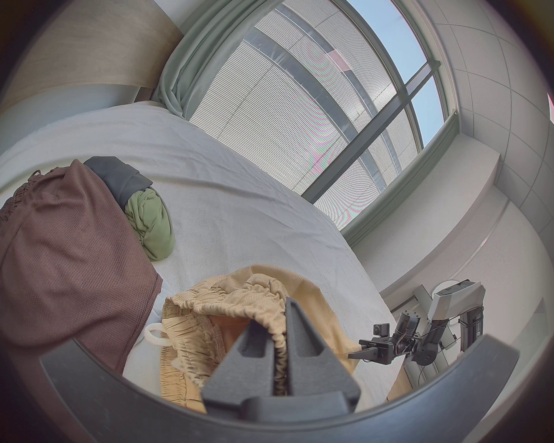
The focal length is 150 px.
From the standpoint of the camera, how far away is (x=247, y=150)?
1141 millimetres

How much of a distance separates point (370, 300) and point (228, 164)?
1073 mm

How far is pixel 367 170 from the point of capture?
56.83 inches

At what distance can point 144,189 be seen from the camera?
0.226 m

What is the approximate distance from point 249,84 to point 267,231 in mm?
1048

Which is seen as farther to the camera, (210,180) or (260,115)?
(260,115)

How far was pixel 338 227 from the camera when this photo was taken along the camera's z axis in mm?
1904

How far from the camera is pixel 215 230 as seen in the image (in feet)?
1.142

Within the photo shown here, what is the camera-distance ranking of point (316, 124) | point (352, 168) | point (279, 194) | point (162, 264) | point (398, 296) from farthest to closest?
point (398, 296)
point (352, 168)
point (316, 124)
point (279, 194)
point (162, 264)

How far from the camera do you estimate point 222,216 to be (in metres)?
0.402

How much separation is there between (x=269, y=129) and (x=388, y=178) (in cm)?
156.0

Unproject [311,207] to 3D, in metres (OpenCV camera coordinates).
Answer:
(0.338, -0.137, 1.391)

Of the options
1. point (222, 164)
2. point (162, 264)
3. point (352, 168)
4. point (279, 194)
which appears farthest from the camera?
point (352, 168)

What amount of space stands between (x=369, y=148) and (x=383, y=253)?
1351mm

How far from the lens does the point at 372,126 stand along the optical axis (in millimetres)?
1167

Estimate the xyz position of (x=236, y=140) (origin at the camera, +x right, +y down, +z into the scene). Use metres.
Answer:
(-0.310, -0.635, 1.068)

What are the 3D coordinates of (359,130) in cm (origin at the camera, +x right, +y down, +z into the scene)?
(82.3, -90.7, 122.1)

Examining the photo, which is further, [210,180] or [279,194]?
[279,194]

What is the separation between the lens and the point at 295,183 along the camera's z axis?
146.2 centimetres

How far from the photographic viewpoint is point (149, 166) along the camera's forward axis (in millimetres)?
310

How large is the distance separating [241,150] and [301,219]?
75.0 cm

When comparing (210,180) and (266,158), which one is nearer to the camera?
(210,180)

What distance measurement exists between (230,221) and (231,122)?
94.8 centimetres
